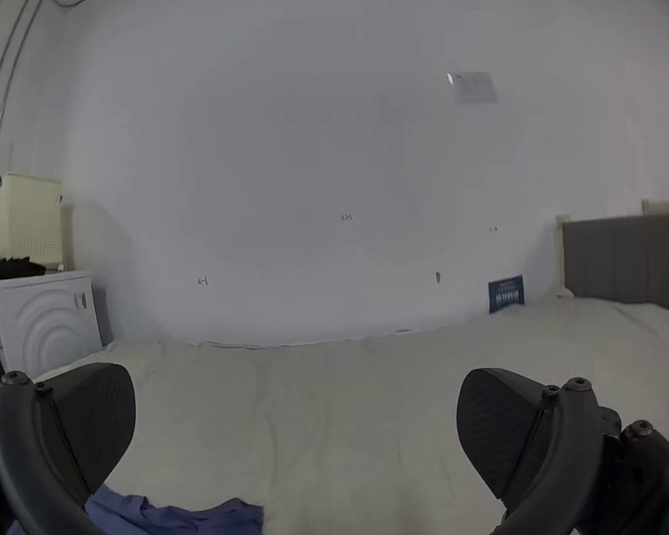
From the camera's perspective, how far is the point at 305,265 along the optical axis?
3.769 feet

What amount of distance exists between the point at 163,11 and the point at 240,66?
77.8 centimetres

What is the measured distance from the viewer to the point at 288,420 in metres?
0.560

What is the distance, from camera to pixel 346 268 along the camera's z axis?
1.144m

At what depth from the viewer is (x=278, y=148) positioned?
43.51 inches

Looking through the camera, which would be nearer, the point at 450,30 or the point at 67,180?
the point at 450,30

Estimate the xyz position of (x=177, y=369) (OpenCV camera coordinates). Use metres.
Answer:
(-0.492, 0.347, 0.824)

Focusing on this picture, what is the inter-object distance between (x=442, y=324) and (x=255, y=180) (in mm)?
972

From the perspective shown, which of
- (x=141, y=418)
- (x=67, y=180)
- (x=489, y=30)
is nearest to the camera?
(x=141, y=418)

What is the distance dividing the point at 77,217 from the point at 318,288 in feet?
4.609

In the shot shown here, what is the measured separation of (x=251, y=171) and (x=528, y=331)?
117.8 centimetres

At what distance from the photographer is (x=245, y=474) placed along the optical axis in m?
0.392

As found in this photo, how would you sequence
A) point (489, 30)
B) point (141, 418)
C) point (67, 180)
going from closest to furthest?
point (141, 418) < point (489, 30) < point (67, 180)

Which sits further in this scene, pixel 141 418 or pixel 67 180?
pixel 67 180

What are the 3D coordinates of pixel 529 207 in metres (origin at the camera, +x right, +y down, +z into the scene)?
(0.871, -0.230, 1.097)

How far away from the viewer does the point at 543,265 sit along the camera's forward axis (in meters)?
1.114

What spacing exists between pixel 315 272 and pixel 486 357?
2.273 ft

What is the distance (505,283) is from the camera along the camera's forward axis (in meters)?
1.128

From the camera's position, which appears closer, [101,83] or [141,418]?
[141,418]

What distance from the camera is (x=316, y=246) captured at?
1.141m

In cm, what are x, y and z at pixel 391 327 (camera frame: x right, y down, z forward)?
(23.0, 24.2, 115.6)

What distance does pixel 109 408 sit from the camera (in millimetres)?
62

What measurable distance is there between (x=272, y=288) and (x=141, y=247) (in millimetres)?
685
